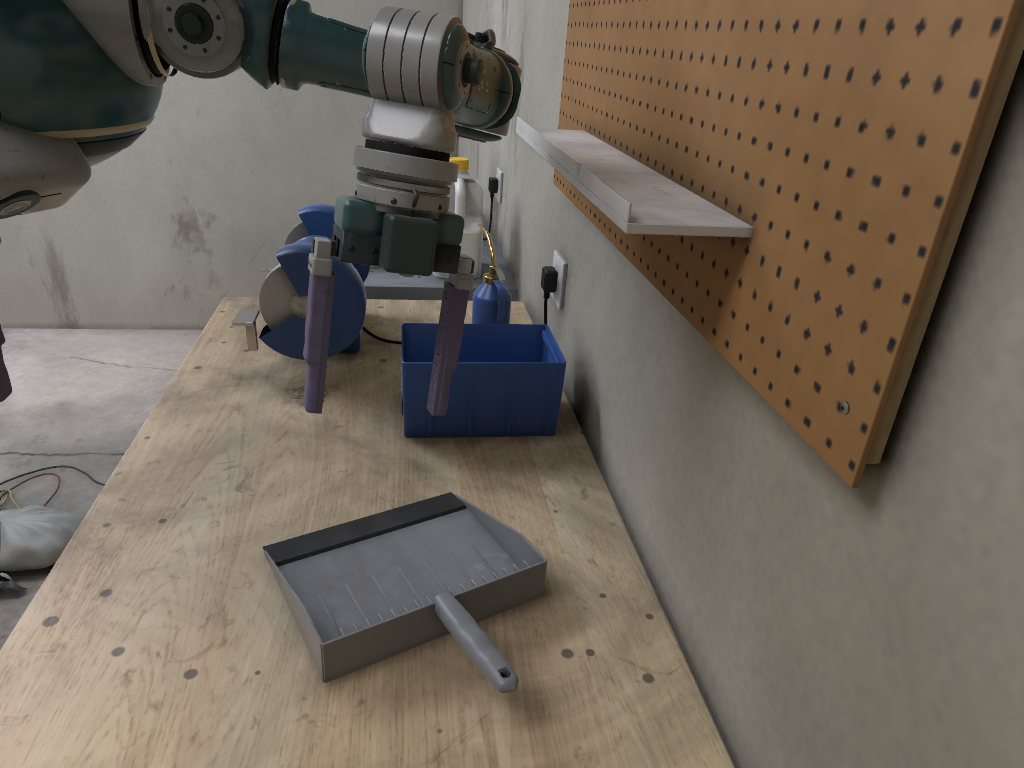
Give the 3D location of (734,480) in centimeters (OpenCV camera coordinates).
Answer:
(19.1, 8.3, 61.1)

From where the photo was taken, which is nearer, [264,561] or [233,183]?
[264,561]

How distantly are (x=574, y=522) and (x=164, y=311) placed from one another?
10.575ft

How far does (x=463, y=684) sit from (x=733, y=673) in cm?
24.3

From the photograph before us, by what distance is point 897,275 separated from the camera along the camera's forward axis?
376 mm

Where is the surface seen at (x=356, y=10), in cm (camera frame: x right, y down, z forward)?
(-66.7, -160.3, 305.8)

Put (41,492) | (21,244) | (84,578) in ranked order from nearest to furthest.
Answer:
(84,578), (41,492), (21,244)

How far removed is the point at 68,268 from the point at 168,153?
754mm

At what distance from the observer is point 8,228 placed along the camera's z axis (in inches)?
127.86

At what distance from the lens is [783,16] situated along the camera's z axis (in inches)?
19.14

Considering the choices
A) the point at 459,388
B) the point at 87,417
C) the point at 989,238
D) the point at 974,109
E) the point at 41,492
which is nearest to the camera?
the point at 974,109

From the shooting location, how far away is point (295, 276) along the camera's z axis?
3.682 ft

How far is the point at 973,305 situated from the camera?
1.169 feet

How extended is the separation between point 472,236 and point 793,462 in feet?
4.132

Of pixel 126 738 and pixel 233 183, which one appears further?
pixel 233 183

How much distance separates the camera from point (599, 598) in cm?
77.5

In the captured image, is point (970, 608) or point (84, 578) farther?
point (84, 578)

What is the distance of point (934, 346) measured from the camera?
382 millimetres

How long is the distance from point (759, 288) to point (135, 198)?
3.435 metres

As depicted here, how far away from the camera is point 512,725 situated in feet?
2.054

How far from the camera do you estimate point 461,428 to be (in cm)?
105.0

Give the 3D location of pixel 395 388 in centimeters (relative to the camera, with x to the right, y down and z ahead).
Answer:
(-19.4, 0.8, 118.9)

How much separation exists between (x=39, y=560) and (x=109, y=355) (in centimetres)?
152.6
